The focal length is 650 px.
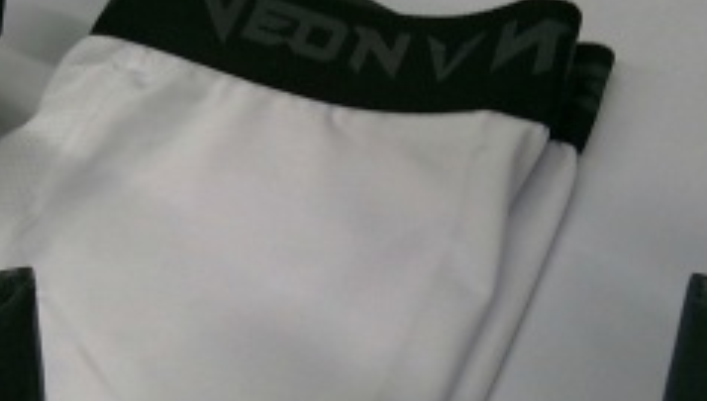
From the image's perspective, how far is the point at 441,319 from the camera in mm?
158

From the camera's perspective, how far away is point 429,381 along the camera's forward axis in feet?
0.490

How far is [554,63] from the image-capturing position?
16.9cm

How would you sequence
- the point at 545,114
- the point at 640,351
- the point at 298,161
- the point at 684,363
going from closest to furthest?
the point at 684,363, the point at 640,351, the point at 545,114, the point at 298,161

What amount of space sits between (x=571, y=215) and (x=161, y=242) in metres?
0.115

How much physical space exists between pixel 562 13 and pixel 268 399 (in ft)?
0.402

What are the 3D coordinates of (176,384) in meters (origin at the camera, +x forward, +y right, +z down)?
(0.162, -0.046, 0.048)

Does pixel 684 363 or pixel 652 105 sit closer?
pixel 684 363

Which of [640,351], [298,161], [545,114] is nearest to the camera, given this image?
[640,351]

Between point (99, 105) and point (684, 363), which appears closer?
point (684, 363)

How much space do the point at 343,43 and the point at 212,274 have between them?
0.253 ft

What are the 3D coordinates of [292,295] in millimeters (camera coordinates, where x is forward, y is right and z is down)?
(171, -16, 25)

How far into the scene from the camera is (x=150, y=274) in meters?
0.185

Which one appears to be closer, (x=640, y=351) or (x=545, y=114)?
(x=640, y=351)

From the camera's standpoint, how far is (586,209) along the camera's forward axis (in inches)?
6.65

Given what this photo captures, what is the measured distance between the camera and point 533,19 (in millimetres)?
174

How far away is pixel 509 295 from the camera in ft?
0.519

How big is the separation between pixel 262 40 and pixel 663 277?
12.3cm

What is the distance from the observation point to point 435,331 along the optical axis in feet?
0.513

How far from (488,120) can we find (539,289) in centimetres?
4.4

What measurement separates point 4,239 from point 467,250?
15.1 cm

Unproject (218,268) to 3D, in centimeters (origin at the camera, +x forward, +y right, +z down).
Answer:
(18.1, -3.9, 2.0)

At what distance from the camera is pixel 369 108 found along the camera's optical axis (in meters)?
0.183
